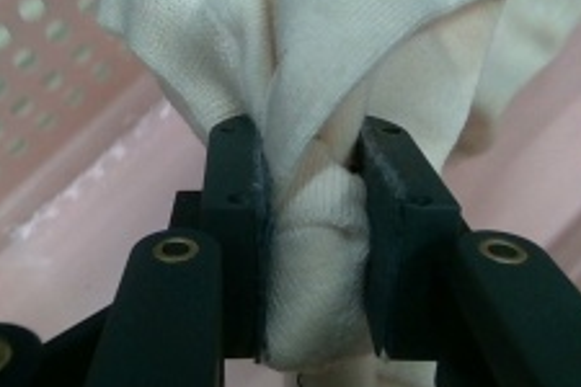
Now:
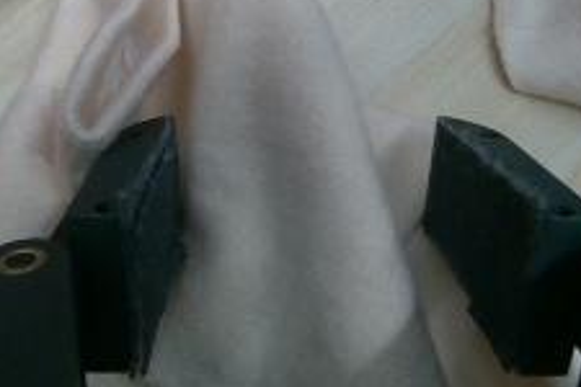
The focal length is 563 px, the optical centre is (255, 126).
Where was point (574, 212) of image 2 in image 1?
on the gripper
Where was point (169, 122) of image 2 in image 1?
on the gripper
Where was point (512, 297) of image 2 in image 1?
on the gripper
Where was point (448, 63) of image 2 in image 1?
out of view
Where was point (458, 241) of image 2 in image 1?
on the gripper
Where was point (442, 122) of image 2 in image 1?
on the gripper
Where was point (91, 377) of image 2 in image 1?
on the gripper
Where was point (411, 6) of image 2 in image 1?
out of view
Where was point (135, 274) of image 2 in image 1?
on the gripper
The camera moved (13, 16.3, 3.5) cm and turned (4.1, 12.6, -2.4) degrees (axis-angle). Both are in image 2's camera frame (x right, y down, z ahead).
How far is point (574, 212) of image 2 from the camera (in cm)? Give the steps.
Same point in image 1: it moves with the camera, so can't triangulate
Estimated depth: about 6.7 cm
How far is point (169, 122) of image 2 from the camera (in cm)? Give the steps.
Same point in image 1: it moves with the camera, so can't triangulate
Estimated depth: about 9.0 cm
